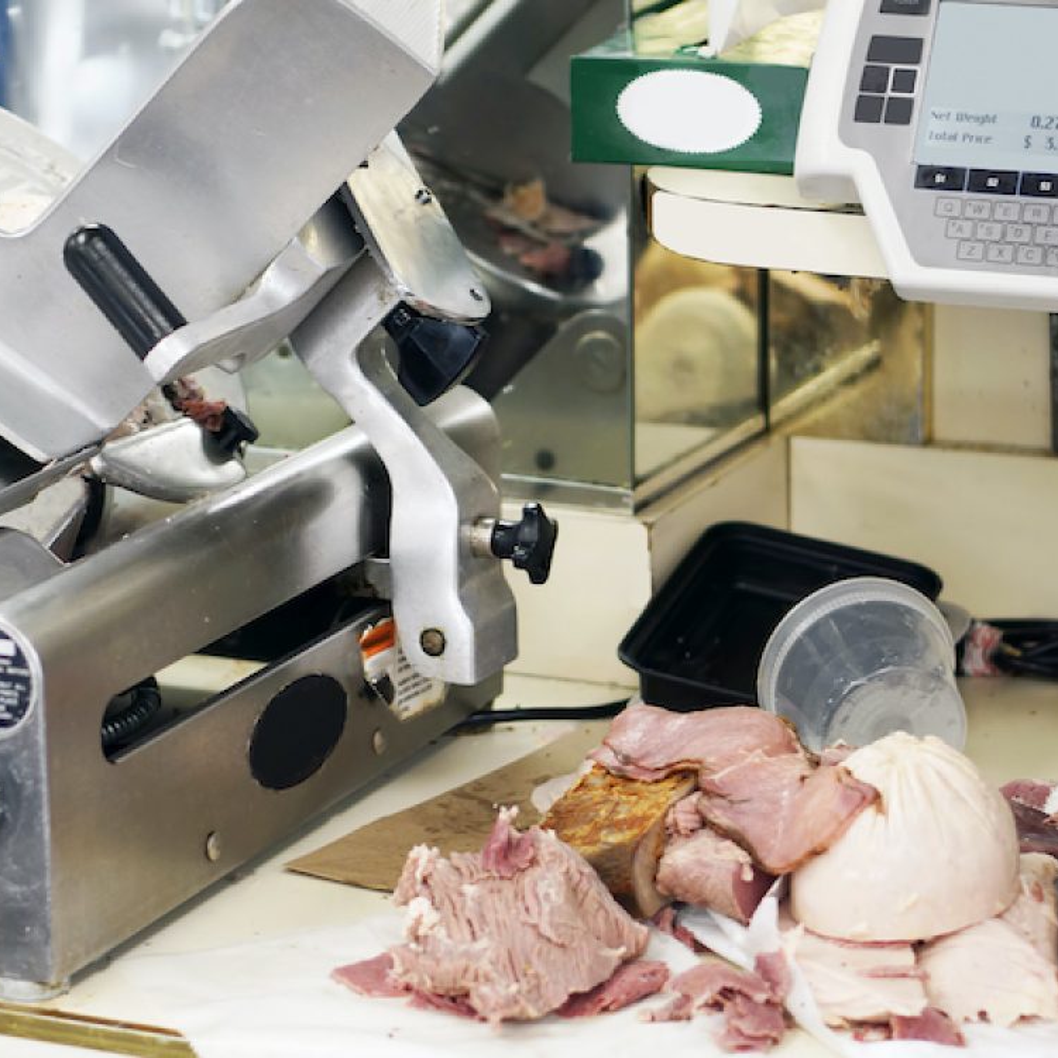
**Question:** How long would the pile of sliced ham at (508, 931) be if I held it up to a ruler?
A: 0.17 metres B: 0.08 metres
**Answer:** A

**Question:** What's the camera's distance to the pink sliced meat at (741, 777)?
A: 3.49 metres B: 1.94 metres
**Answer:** B

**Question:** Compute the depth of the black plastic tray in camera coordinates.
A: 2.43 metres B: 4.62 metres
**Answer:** A

